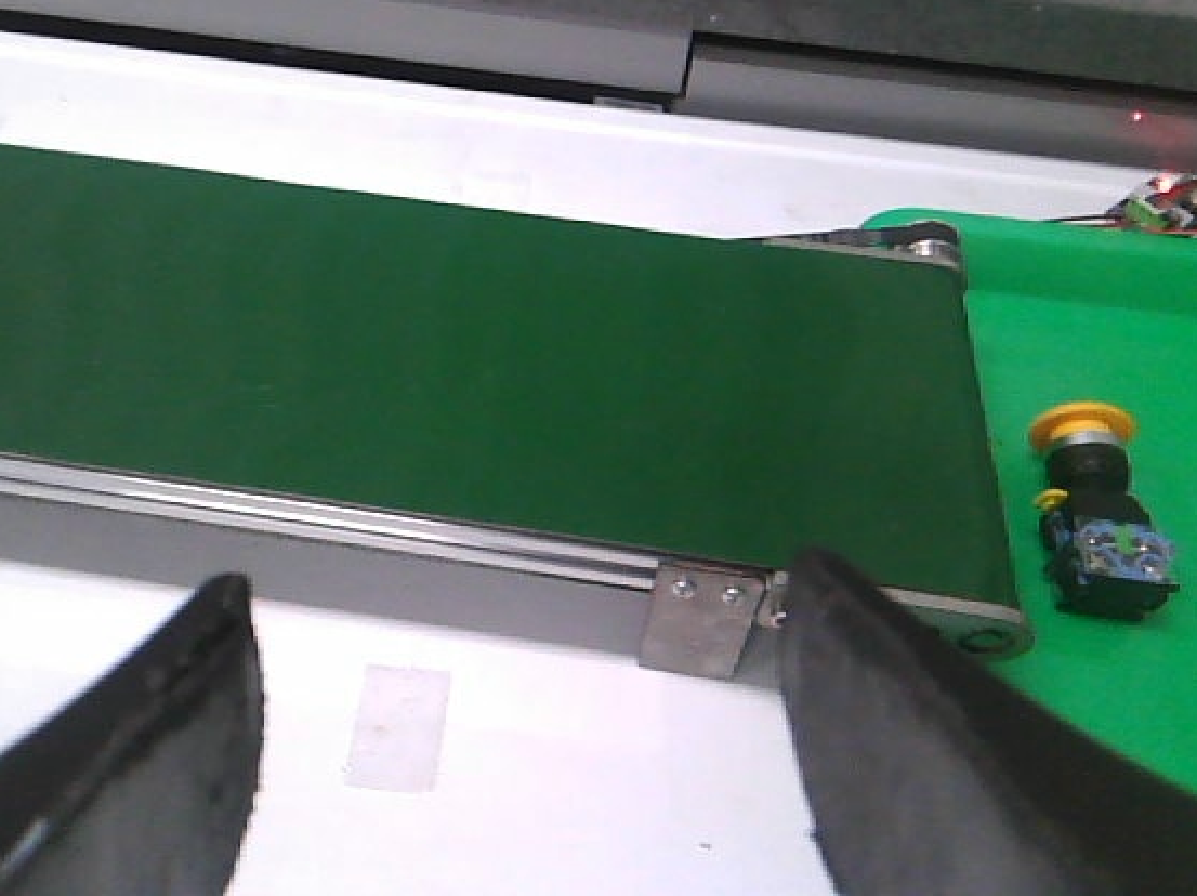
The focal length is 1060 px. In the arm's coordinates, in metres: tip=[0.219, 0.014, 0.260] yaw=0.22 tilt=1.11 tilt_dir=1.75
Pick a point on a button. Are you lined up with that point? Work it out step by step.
Button: pixel (1096, 518)
Spot straight below the gripper: below the picture
Gap right in the picture ≈ 0.224 m
Gap up in the picture ≈ 0.165 m
Picture right, in the arm's axes = (cos(yaw), sin(yaw)) = (cos(0.22), sin(0.22)) = (0.976, 0.218)
Picture up, in the arm's axes = (-sin(yaw), cos(yaw)) = (-0.218, 0.976)
Move = gap right × picture right + gap up × picture up = 0.224 × (0.976, 0.218) + 0.165 × (-0.218, 0.976) = (0.183, 0.210) m
New position = tip + move = (0.219, 0.014) + (0.183, 0.210) = (0.402, 0.224) m
Length of the move = √(0.183² + 0.210²) = 0.279 m
Lined up (within 0.02 m)? 0.279 ≥ 0.02, so no
